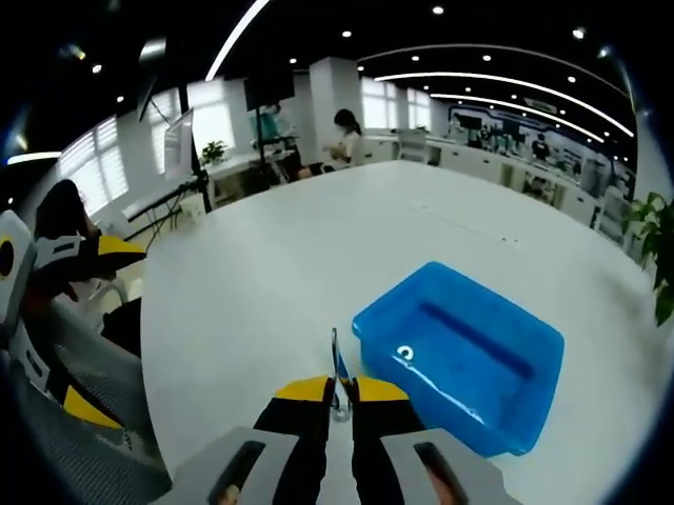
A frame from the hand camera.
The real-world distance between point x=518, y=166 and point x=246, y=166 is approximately 2.84 m.
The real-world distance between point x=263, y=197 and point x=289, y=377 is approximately 0.59 m.
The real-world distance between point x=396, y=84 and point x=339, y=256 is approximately 6.31 m.
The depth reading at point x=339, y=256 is 0.34 m.
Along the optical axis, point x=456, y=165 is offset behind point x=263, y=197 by 1.49 m.
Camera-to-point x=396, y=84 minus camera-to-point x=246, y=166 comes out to 2.45 m.
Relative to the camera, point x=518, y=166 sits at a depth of 1.69 m.
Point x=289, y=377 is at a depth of 0.18 m.
